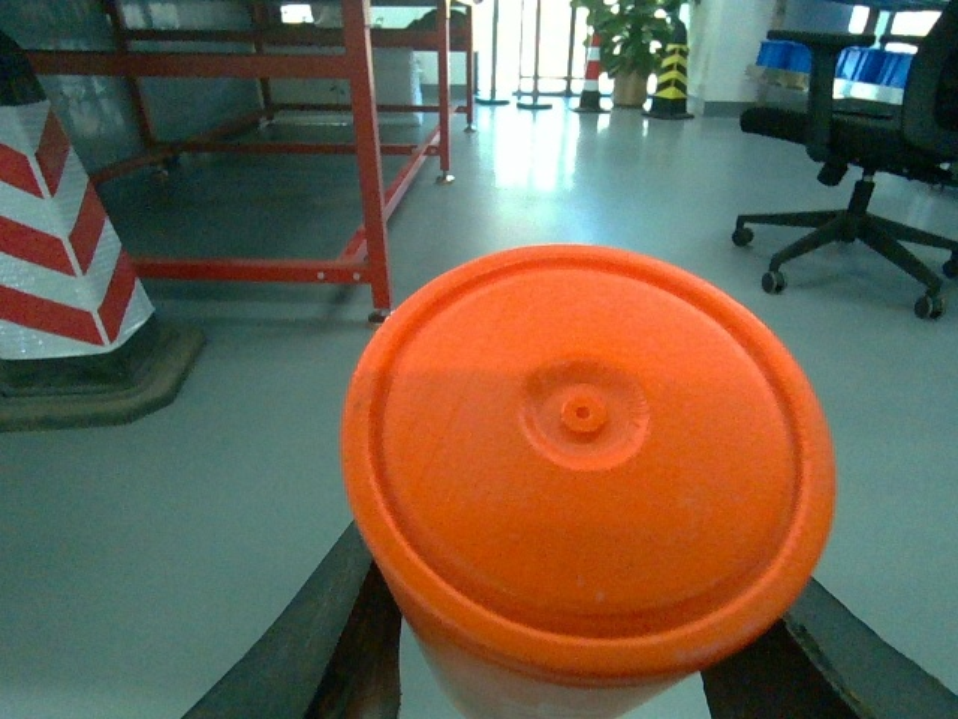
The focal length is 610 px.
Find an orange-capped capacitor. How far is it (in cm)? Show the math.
Position in the image: (584, 466)
Edges: (477, 259), (697, 669)
Size in the image = √((697 − 477)² + (669 − 259)²) = 465 px
Physical size ≈ 4.8 cm
Distance = focal length × physical size ÷ size in the image = 610 × 4.8 ÷ 465 = 6.3 cm
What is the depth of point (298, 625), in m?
0.068
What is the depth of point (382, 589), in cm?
7.5
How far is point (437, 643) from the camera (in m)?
0.064
